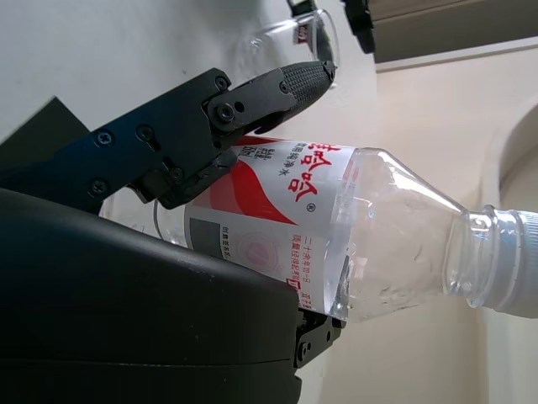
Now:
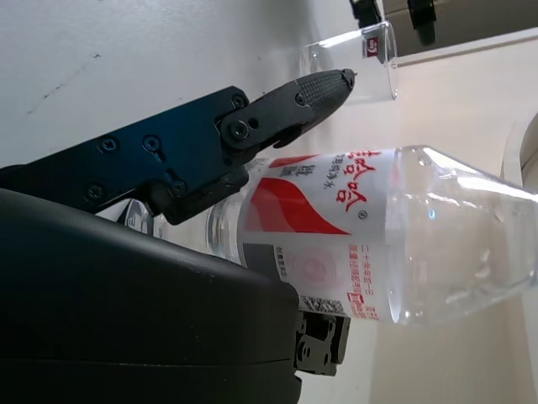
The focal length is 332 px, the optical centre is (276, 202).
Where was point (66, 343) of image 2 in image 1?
on the gripper
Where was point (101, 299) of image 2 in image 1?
on the gripper
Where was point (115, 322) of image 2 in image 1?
on the gripper
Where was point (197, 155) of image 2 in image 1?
moved
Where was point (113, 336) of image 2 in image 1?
on the gripper
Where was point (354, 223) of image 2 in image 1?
moved
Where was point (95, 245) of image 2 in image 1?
on the gripper
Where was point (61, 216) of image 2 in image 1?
on the gripper
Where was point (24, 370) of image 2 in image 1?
on the gripper
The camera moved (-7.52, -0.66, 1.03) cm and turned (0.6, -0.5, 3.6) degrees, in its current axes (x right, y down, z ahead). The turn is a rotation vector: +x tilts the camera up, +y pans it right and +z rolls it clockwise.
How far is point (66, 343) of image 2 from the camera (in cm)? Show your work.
Match in image 1: it moves with the camera, so can't triangulate
Estimated depth: about 4.9 cm
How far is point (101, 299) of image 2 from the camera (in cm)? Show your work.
Match in image 1: it moves with the camera, so can't triangulate
Estimated depth: about 5.3 cm
